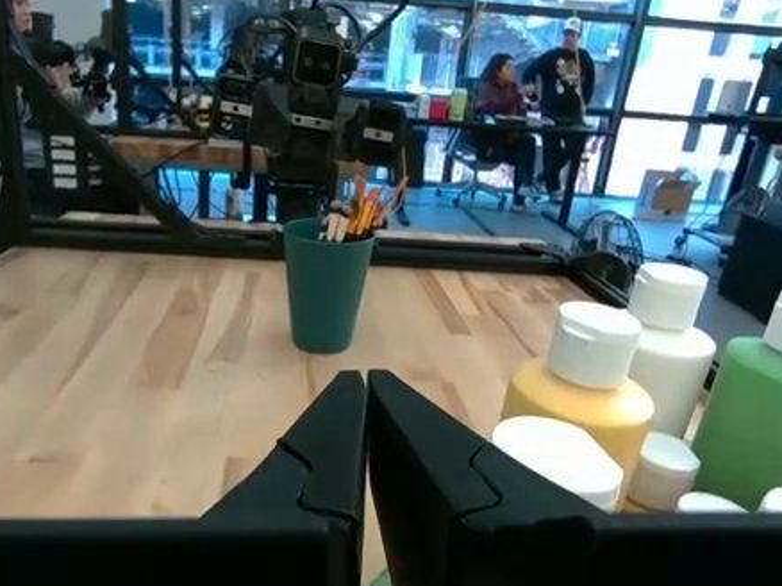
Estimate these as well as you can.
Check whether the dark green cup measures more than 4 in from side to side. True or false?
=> false
